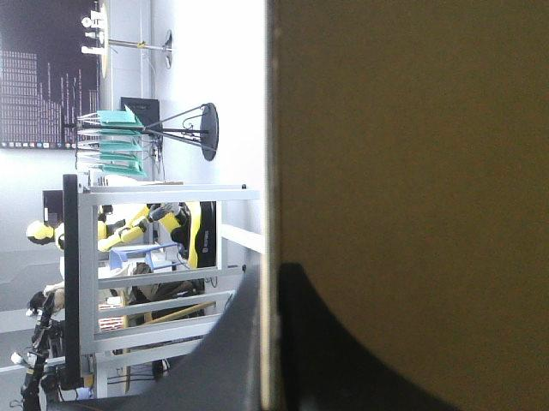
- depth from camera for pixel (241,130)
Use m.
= 2.83
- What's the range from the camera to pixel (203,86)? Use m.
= 3.62
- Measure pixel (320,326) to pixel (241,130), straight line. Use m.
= 2.78
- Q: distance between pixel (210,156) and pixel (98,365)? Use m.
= 1.91
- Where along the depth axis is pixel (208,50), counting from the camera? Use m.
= 3.53
